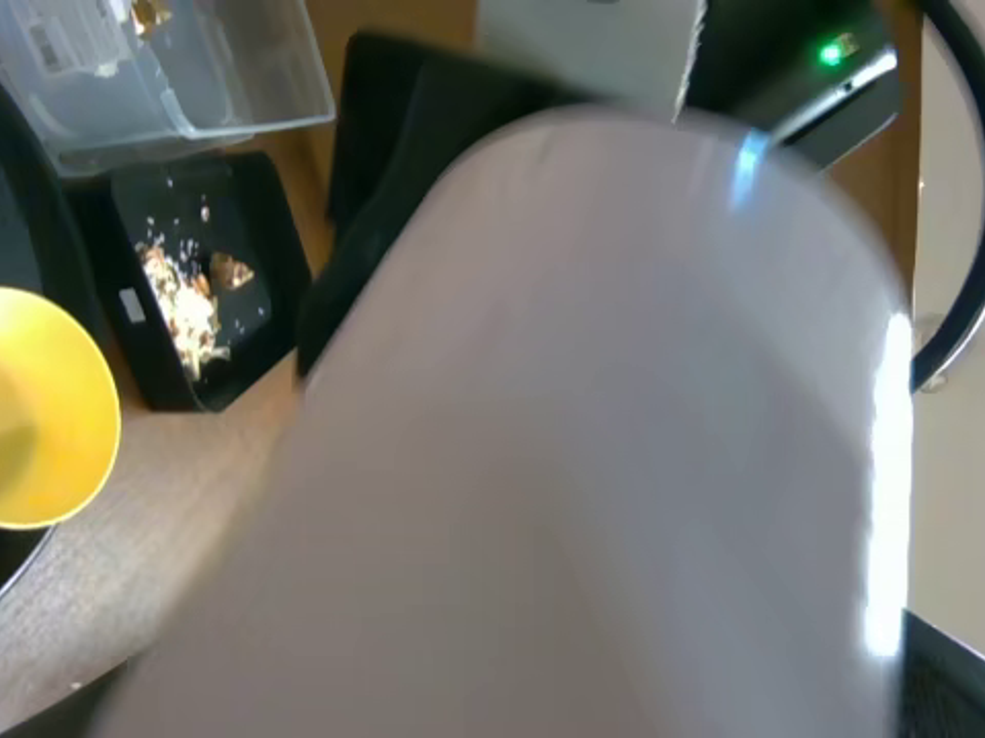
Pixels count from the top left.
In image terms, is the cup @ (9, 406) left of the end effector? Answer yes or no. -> yes
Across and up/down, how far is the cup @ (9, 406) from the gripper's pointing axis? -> left by 30.1 cm; down by 10.5 cm
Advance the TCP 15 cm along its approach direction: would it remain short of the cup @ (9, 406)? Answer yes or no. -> yes
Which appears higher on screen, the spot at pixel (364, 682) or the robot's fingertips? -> the robot's fingertips
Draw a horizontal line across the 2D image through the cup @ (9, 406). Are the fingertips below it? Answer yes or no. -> yes
